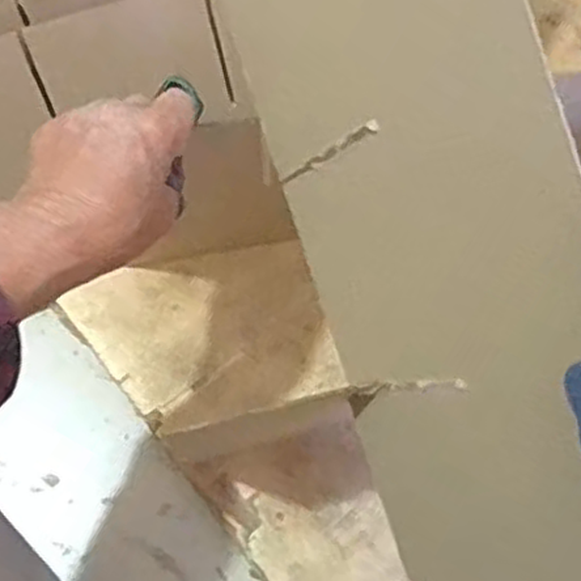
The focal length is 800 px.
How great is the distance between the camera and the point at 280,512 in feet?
1.709

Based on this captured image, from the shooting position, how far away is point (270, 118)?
1.710 ft

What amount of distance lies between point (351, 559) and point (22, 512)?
219 mm

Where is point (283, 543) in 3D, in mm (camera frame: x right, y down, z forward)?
(-4, 164, 514)

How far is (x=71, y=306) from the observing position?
0.563 metres

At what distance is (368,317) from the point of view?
21.15 inches

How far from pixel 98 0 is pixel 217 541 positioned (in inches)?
13.60

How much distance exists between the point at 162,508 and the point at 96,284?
0.533ft

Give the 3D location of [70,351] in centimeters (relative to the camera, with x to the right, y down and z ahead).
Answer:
(-15.4, 4.3, 56.2)

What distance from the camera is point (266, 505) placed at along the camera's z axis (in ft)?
1.710

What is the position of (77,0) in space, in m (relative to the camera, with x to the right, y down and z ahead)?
(-0.120, -0.164, 0.458)

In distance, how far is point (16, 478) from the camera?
0.537 meters

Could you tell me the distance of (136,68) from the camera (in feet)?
1.607

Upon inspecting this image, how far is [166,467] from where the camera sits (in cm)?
54.8

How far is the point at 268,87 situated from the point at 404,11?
99mm

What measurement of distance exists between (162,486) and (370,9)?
343 mm

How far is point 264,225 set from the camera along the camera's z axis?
557 mm

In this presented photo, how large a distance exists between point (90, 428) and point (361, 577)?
0.207 metres
